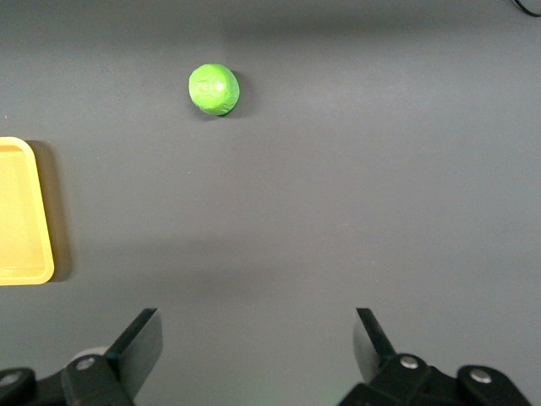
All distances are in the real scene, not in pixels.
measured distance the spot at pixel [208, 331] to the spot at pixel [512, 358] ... 590 mm
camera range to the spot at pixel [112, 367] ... 111 mm
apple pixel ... [213, 89]
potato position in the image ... No potato in this image
